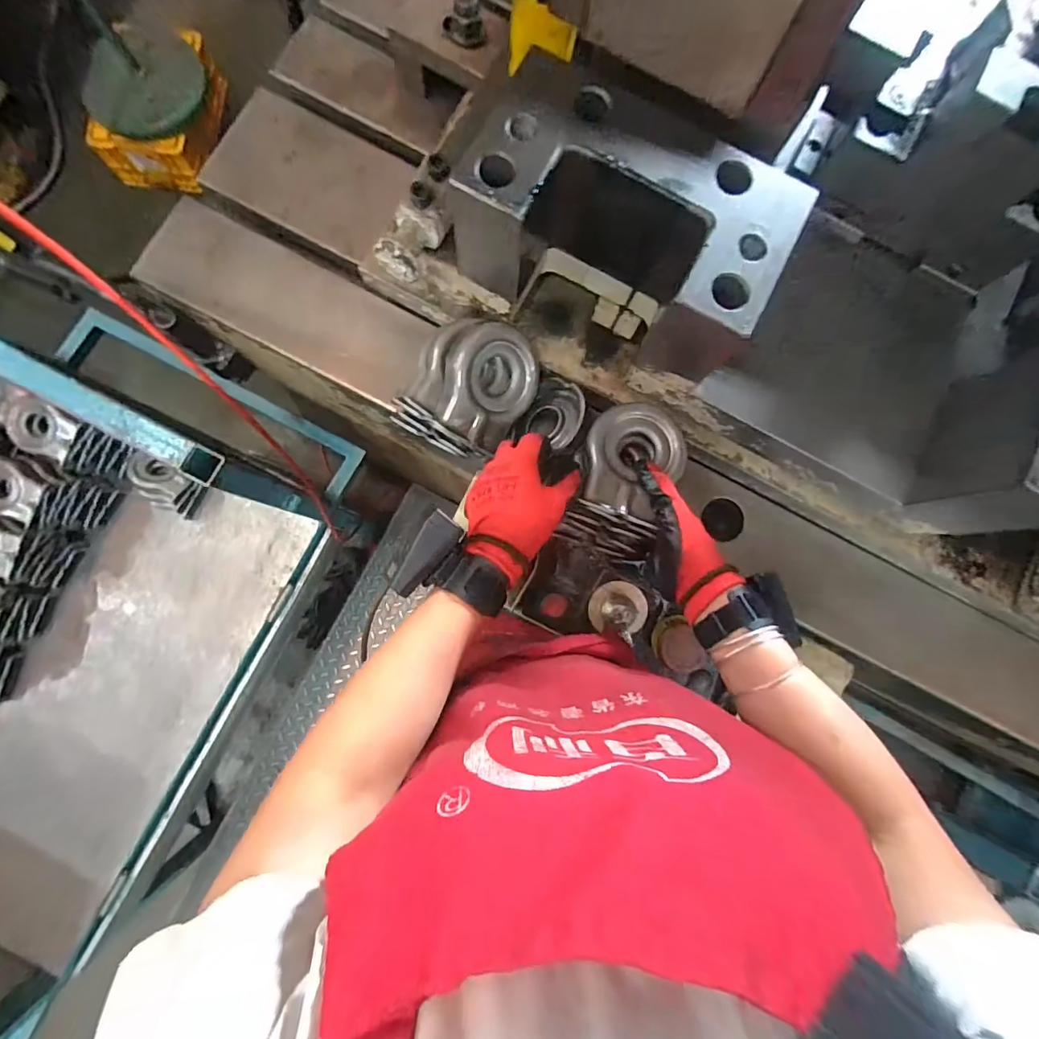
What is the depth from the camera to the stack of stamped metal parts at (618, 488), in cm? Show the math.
Edge pixels: (654, 407), (594, 551)
Physical size across the view ≈ 16.2 cm
Size in the image = √((654 - 594)² + (551 - 407)²) = 156 px
Focal length ≈ 480 px
Distance from the camera = focal length × physical size / size in the image = 480 × 16.2 / 156 = 49.8 cm
